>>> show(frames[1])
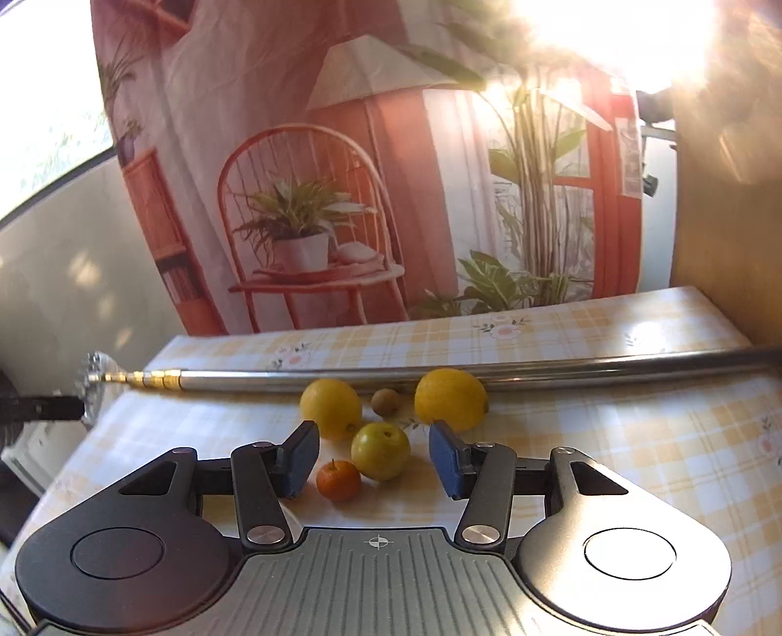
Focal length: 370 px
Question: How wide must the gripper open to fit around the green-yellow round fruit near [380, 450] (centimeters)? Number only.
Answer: 4.7

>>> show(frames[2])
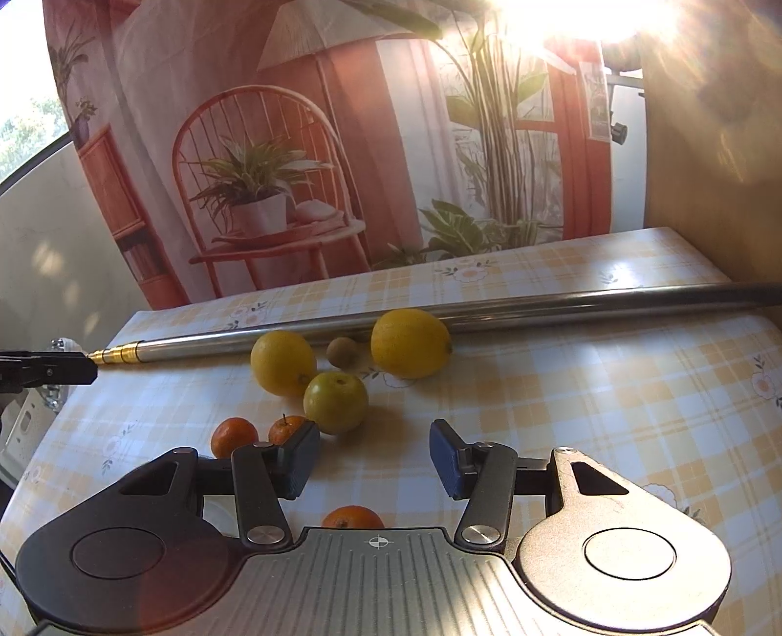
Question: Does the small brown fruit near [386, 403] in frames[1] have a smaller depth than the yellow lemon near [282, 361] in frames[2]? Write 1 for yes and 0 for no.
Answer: 0

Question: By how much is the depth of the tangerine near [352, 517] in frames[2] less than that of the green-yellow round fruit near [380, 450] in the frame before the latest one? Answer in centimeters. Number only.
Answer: 8.5

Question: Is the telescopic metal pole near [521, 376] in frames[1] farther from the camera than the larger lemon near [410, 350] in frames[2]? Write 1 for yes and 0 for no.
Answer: 1

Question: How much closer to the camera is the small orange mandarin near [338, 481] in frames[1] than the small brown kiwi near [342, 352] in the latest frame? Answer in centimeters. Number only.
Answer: 5.3

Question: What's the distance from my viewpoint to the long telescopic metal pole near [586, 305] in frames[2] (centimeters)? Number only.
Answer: 27.9

